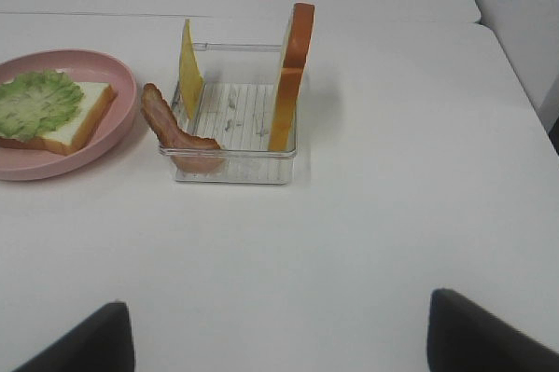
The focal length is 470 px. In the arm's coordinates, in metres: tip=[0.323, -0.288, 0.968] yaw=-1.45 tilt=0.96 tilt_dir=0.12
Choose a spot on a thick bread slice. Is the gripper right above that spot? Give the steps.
Thick bread slice: at (297, 41)
Going straight down, the gripper lands: below the picture
Error right in the picture ≈ 0.028 m
Error up in the picture ≈ 0.321 m
Picture right, in the arm's axes = (cos(yaw), sin(yaw)) = (cos(-1.45), sin(-1.45)) = (0.121, -0.993)
Picture up, in the arm's axes = (-sin(yaw), cos(yaw)) = (0.993, 0.121)
Move = error right · picture right + error up · picture up = 0.028 · (0.121, -0.993) + 0.321 · (0.993, 0.121) = (0.322, 0.011) m
New position = tip + move = (0.323, -0.288) + (0.322, 0.011) = (0.645, -0.277) m
Distance to move = √(0.322² + 0.011²) = 0.322 m
Lined up (within 0.02 m)? 0.322 ≥ 0.02, so no
